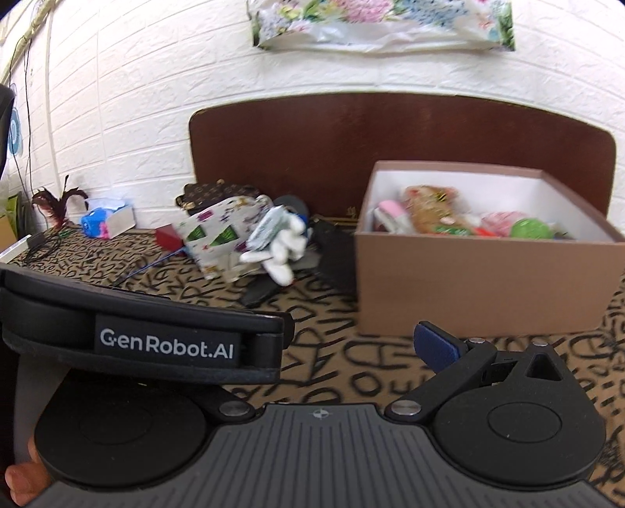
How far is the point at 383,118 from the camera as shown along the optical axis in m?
0.434

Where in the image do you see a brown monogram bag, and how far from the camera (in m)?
(211,194), 0.476 m

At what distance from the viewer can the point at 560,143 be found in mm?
356

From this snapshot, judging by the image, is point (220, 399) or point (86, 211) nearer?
point (220, 399)

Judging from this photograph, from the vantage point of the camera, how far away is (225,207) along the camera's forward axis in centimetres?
41.3

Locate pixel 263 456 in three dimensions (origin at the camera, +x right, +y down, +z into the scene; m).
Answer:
(-0.010, 0.037, 0.043)

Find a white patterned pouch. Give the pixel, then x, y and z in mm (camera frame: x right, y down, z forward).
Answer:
[215, 231], at (-151, -31, 399)

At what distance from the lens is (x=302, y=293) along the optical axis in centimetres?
36.6

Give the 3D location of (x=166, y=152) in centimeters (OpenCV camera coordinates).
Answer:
(-34.6, -22.5, 56.6)

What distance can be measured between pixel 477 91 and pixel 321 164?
0.315m

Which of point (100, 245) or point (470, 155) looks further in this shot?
point (100, 245)

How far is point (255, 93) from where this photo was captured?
1.570 ft

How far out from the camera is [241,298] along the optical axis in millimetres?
356

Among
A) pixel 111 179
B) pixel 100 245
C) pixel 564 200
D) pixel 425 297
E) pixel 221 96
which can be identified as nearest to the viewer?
pixel 425 297

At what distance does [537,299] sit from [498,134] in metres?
0.305

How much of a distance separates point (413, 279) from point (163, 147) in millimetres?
599

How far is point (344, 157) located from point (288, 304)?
0.273 m

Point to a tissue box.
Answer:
[108,221]

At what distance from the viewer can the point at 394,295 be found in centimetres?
26.0

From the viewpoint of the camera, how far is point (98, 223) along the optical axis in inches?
22.73

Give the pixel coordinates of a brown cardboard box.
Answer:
(481,289)
